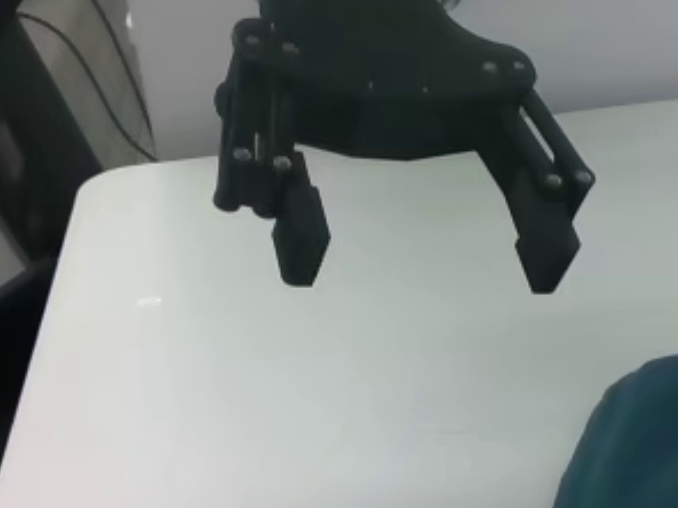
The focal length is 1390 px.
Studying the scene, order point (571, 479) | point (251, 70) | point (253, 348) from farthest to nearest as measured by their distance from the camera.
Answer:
1. point (253, 348)
2. point (571, 479)
3. point (251, 70)

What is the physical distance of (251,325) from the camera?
668 millimetres

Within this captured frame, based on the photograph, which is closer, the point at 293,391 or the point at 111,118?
the point at 293,391

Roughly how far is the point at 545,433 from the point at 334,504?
0.092 meters

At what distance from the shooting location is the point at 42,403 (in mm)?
629

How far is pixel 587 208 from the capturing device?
73.1 cm

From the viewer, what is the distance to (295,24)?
0.392 meters

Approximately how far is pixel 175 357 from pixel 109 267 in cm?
10.4

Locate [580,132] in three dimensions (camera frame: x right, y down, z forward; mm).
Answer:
(142, -72, 813)

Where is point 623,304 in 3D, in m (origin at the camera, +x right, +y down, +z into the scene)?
(0.133, 0.024, 0.642)

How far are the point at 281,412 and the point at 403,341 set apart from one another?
7.1 centimetres

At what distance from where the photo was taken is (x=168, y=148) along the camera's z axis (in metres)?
0.879

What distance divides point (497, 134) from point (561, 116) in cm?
45.4

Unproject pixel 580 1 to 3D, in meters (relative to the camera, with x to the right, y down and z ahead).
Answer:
(0.143, -0.151, 0.820)

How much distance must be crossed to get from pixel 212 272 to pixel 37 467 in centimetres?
16.2

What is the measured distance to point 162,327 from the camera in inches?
26.59

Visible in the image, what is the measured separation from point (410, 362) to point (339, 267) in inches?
3.84

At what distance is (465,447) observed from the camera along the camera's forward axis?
562 millimetres

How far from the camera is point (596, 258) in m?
0.683

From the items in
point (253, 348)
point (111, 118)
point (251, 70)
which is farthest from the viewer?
point (111, 118)

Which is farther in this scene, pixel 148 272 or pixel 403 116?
pixel 148 272

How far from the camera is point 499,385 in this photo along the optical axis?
598mm

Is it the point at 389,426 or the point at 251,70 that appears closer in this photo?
the point at 251,70
